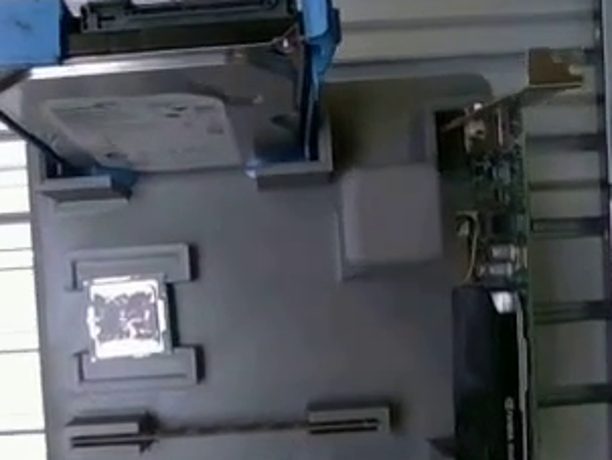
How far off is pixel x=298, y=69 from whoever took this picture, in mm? 250 mm.
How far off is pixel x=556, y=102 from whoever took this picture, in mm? 387 mm.
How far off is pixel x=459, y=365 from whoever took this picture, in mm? 333 mm.
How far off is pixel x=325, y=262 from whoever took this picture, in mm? 368 mm.
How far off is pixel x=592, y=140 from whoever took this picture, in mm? 386 mm.
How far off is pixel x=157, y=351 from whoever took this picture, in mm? 353 mm.
